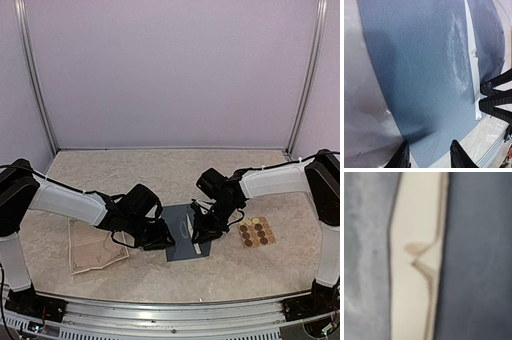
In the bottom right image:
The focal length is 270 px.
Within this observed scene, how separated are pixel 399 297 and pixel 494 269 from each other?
0.103 feet

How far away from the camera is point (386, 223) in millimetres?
73

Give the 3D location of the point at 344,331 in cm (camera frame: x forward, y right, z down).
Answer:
(10.3, -3.4, 3.1)

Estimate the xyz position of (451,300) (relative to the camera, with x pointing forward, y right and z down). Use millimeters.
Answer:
(76, 7, 13)

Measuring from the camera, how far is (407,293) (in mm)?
81

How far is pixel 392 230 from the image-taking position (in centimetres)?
7.3

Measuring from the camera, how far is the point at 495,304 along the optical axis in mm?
72

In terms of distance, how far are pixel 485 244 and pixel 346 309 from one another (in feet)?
0.193

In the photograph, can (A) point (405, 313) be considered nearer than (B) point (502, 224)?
No

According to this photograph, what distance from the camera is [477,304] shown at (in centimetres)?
7.4

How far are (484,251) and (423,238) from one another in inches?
0.64

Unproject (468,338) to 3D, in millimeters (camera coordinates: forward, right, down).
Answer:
(80, 13, 25)

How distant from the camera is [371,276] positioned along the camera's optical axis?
0.275ft

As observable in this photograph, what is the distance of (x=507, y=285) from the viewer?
6.8 cm

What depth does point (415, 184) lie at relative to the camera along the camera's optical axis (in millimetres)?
65

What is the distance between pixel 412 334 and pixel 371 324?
0.017m

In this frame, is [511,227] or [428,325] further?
[428,325]

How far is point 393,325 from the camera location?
0.089 metres

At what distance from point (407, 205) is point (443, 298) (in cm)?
2.8

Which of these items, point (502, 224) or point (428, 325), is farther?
point (428, 325)

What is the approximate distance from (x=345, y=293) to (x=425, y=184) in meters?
0.052
